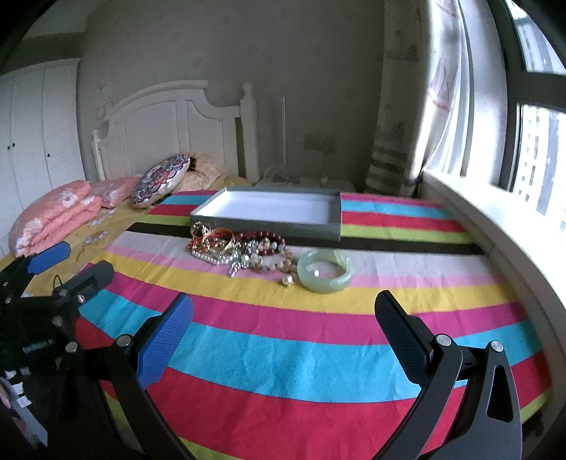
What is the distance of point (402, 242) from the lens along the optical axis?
35.6 centimetres

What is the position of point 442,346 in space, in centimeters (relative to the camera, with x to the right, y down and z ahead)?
(5.8, 4.1, 5.6)

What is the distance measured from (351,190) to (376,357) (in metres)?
0.940

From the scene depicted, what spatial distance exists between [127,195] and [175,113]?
1.995 feet

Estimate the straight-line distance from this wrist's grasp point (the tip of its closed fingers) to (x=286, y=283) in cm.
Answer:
15.1

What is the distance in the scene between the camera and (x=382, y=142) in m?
0.801

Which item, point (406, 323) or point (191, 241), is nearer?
point (406, 323)

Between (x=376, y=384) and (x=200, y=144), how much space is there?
135.9 cm

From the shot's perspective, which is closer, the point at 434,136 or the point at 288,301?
the point at 288,301

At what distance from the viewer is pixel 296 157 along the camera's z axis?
3.754 feet

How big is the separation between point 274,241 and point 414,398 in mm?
305

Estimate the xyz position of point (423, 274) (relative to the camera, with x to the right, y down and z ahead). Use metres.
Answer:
(0.210, 0.061, 0.281)

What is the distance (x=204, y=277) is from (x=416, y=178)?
2.238ft

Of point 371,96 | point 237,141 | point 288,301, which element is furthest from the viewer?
point 237,141

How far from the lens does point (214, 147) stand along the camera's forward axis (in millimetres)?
1171

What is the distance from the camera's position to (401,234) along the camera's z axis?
383mm

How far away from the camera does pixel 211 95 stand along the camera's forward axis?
1024mm

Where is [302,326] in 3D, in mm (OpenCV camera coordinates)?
(19, 101, 224)

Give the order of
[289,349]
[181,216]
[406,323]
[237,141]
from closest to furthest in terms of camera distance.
[406,323] → [289,349] → [181,216] → [237,141]

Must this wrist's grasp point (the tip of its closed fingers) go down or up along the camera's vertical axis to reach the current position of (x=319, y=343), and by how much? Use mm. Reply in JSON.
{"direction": "down", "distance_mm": 77}

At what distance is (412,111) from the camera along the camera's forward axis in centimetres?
63.7

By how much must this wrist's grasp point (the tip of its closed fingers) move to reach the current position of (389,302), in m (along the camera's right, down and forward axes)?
(0.047, -0.005, -0.040)

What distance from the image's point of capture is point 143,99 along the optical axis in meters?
1.040

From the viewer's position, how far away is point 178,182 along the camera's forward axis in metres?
0.931

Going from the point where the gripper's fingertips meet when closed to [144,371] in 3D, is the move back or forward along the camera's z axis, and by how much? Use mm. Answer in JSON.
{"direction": "back", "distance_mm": 76}

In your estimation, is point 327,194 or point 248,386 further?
point 327,194

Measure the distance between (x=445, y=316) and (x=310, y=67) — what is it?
117.7 cm
